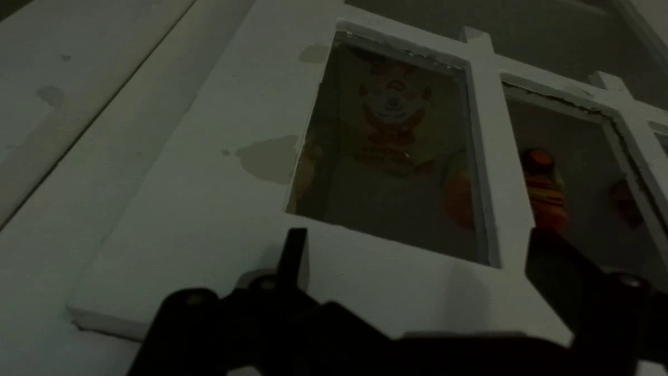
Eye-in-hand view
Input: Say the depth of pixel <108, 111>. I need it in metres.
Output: Roughly 0.211 metres.
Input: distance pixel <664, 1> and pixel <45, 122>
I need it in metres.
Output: Roughly 0.714 metres.
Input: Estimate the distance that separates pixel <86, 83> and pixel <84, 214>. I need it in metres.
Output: Roughly 0.071 metres.
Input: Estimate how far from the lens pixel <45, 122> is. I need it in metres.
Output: Roughly 0.183 metres.
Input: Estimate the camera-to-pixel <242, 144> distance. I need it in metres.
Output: Roughly 0.190 metres.
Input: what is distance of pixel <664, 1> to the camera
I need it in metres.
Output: Roughly 0.546 metres.
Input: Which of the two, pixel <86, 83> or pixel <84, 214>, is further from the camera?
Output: Pixel <86, 83>.
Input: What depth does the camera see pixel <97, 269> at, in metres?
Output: Roughly 0.144 metres.
